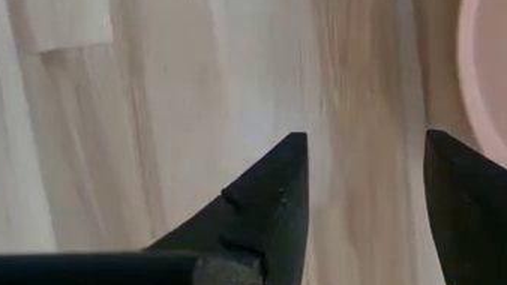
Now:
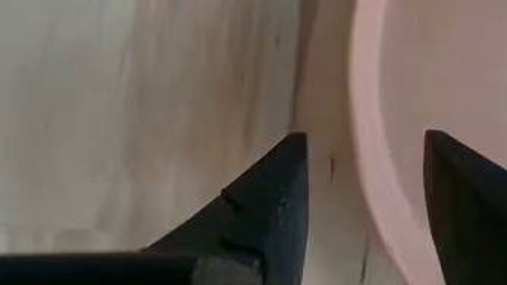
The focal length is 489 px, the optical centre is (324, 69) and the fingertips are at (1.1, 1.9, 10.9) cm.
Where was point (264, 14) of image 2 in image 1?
[398, 62]
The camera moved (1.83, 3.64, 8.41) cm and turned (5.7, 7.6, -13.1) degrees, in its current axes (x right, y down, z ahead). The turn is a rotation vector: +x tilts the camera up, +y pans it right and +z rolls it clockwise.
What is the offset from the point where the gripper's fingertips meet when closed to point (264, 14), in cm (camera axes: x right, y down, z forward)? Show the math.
Same point in image 1: (398, 62)
Lens distortion: small
With the camera's turn undone = (398, 62) rotated by (-5.7, -7.6, 13.1) degrees = (327, 120)
Disparity in y = 120 - 14 = 106 px
Pixels from centre = 120 - 69 = 51 px
Depth = (focal length × move down - pixels from centre × move ahead) / disparity = (489 × 3.64 - 51 × 8.41) / 106 = (1779.96 - 428.91) / 106 = 1351.05 / 106 = 12.7 cm
Right of the camera = (x - centre x) × depth / focal length = (264 - 324) × 12.7 / 489 = -1.6 cm
Down from the camera = (y - centre y) × depth / focal length = (14 - 69) × 12.7 / 489 = -1.4 cm
From the fingertips = (right, down, depth) - fingertips = (-1.6, -1.4, 12.7) - (1.1, 1.9, 10.9) = (-2.7, -3.3, 1.8) cm
Would the fingertips close on that exact spot? no
